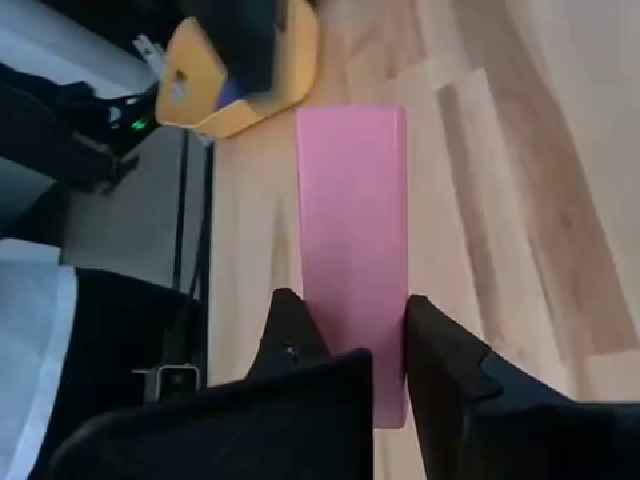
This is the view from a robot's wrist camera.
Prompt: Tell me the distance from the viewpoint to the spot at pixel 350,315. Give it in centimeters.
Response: Somewhere near 9.9 cm.

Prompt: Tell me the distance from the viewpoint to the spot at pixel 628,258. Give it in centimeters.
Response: Depth: 23.1 cm.

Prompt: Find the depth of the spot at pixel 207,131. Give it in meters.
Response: Depth: 0.543 m.

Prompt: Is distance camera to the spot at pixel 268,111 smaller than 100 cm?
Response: Yes.

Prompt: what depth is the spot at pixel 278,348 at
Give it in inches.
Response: It's 3.0 in away.

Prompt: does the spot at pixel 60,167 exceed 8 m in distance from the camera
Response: No.

